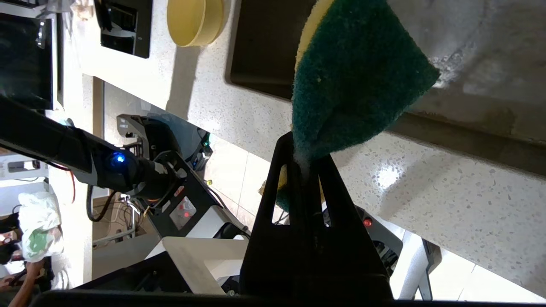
Behind the point at (533, 131), at a greater camera distance, sits the point at (201, 105), by 147 millimeters.
Along the depth axis, the point at (466, 30) lies beyond the point at (383, 209) by 98 millimeters.
The camera is separated from the point at (71, 88) by 1050 millimeters.
The distance from the point at (71, 88) to the point at (201, 105) is 841 millimeters.
In camera coordinates, the point at (493, 54) has a depth of 406 millimeters.
The distance from the point at (533, 131) to the point at (466, 30) is 181 millimeters.
Measured from the camera, the point at (42, 98) is 1134 millimeters away.
